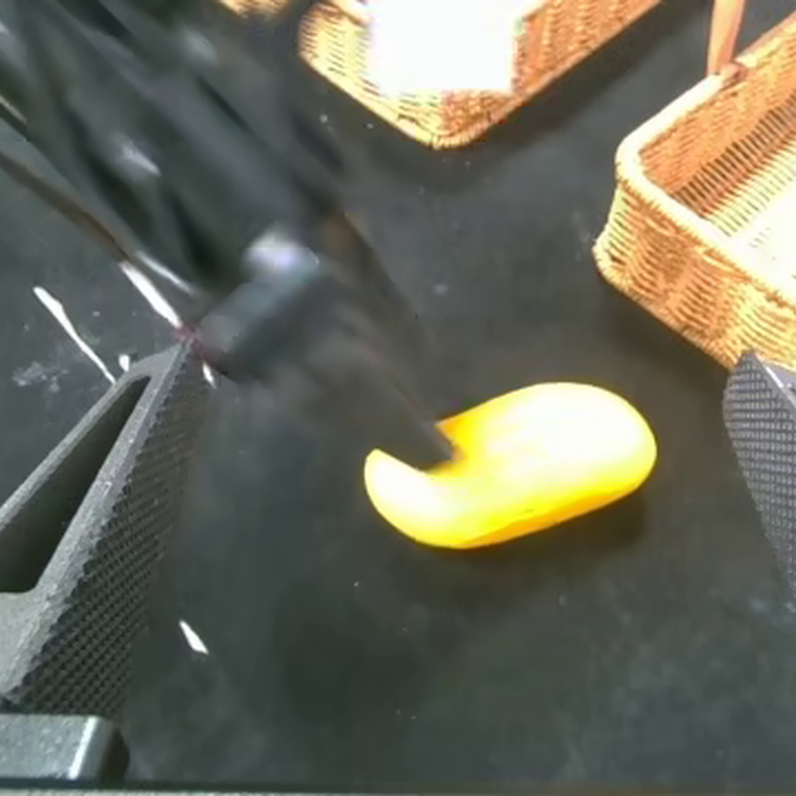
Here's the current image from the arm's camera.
**Question:** What's the actual width across the yellow lemon-like fruit at [556, 443]?
(a) 6 centimetres
(b) 3 centimetres
**Answer:** a

**Question:** What's your best estimate of how long the yellow lemon-like fruit at [556, 443] is?
(a) 20 centimetres
(b) 11 centimetres
**Answer:** b

**Question:** Camera distance of the yellow lemon-like fruit at [556, 443]?
(a) 55 centimetres
(b) 29 centimetres
**Answer:** b

